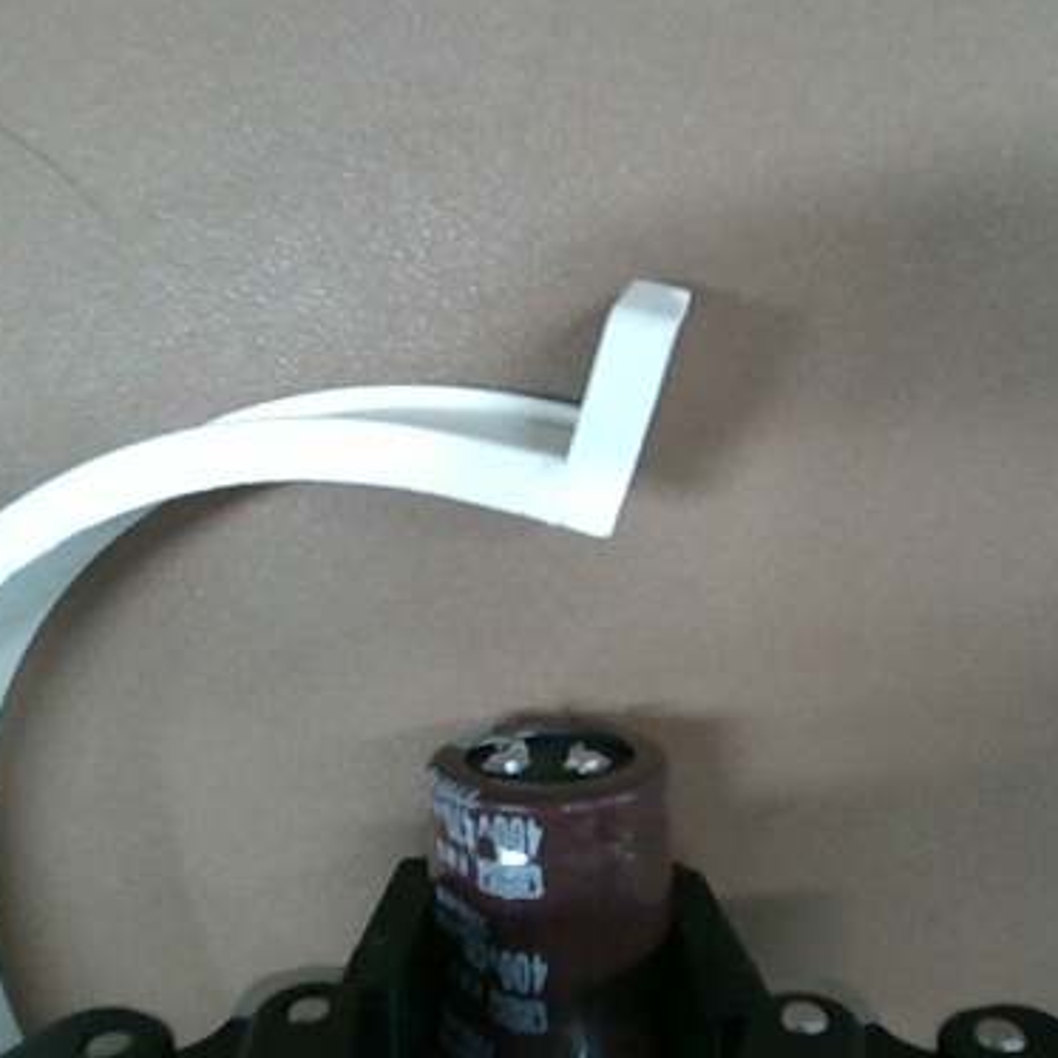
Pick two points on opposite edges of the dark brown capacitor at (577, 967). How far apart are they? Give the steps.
Physical span ≈ 2.6 cm
Endpoints: (441, 967), (656, 967)
Span in pixels = 656 - 441 = 215 px
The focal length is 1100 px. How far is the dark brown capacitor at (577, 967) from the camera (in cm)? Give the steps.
Depth = focal length * physical span / span in pixels = 1100 * 2.6 / 215 = 13.3 cm
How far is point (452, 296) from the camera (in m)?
0.143
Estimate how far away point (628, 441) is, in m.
0.119
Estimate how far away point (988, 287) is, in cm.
13.5
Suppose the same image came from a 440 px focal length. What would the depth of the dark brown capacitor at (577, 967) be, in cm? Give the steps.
Depth = focal length * physical span / span in pixels = 440 * 2.6 / 215 = 5.3 cm
